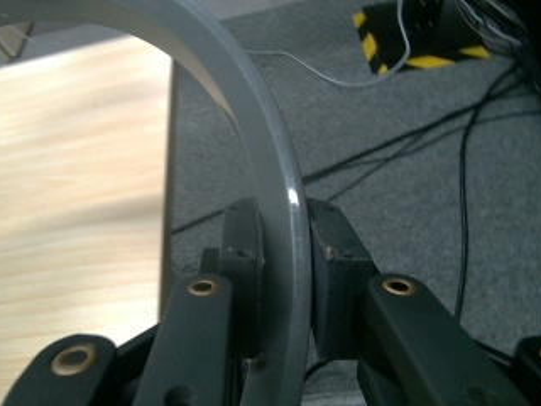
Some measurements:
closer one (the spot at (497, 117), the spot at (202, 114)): the spot at (497, 117)
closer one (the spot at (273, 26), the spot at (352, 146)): the spot at (352, 146)
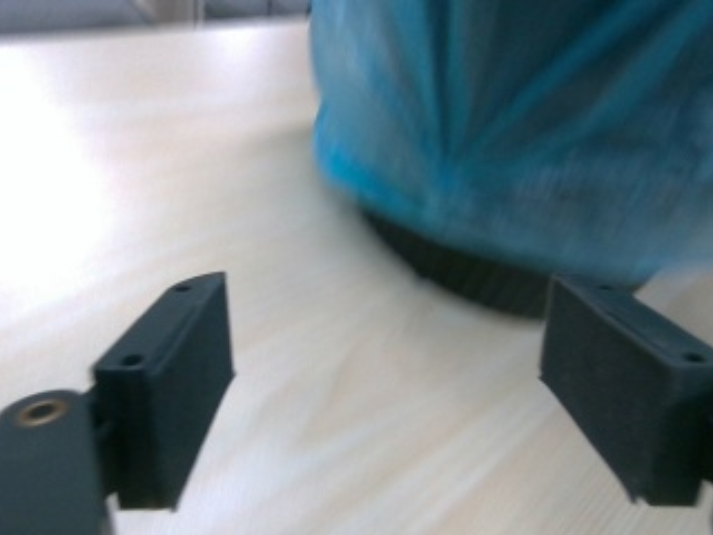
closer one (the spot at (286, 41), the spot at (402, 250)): the spot at (402, 250)
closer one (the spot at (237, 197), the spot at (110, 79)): the spot at (237, 197)
